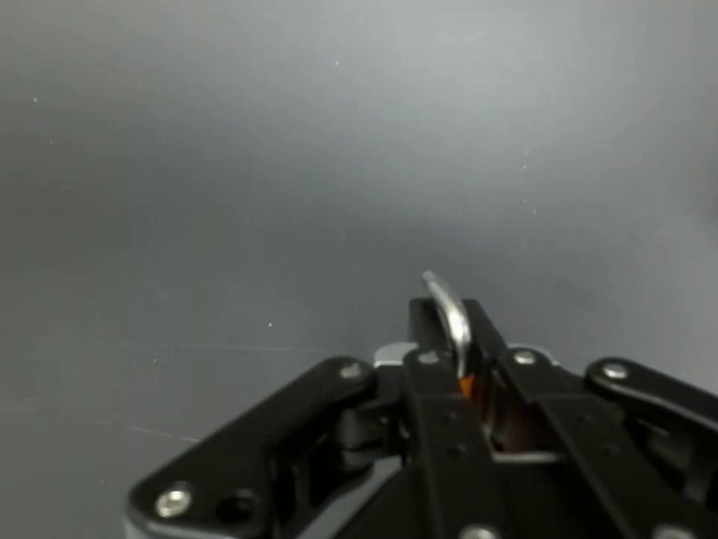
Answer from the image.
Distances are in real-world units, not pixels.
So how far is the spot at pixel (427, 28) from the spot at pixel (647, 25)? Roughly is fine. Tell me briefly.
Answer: 9 centimetres or so.
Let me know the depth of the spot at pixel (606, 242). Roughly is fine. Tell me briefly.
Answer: Approximately 23 centimetres.
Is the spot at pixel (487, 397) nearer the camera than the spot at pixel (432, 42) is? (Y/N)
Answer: Y.
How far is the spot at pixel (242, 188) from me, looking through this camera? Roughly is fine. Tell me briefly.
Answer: About 27 centimetres.
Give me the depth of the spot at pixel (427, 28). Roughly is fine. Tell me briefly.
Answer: Roughly 24 centimetres from the viewpoint.
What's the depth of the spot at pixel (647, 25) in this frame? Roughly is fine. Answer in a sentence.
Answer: It's roughly 22 centimetres from the lens.
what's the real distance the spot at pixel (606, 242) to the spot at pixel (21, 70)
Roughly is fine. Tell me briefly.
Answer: About 30 centimetres.
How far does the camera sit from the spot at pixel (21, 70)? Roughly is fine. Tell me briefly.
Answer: 29 centimetres, roughly.
